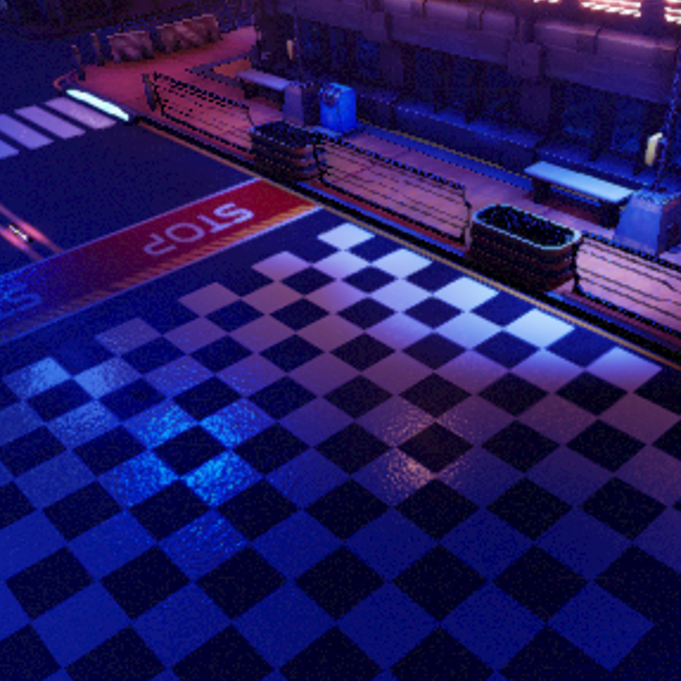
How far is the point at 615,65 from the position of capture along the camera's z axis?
16289 millimetres

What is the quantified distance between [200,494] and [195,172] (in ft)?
40.6

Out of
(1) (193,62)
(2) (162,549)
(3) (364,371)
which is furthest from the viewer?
(1) (193,62)

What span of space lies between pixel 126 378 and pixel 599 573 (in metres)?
8.66

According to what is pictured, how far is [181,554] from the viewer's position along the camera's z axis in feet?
33.4

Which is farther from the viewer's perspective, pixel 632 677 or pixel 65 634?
pixel 65 634

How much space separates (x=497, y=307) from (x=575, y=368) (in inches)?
92.7

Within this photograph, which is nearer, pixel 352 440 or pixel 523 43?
pixel 352 440

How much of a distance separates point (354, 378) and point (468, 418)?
221cm

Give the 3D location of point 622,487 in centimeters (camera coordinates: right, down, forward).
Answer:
(407, 215, 1049)

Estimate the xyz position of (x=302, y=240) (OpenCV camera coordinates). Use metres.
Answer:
(-0.81, -2.12, 17.61)

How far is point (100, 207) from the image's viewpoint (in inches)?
783

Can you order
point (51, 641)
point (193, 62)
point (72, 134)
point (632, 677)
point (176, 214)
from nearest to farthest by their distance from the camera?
1. point (632, 677)
2. point (51, 641)
3. point (176, 214)
4. point (72, 134)
5. point (193, 62)

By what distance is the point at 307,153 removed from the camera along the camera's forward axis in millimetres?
19485

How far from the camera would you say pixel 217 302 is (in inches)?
616

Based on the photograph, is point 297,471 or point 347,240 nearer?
point 297,471

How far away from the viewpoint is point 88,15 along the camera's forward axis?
119 feet

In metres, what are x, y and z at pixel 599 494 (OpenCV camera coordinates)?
(3.70, 2.23, 10.43)

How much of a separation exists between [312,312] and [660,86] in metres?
8.36

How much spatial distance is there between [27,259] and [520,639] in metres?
14.0

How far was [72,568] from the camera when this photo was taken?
1016cm

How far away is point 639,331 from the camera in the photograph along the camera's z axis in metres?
13.3

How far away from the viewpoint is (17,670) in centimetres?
890
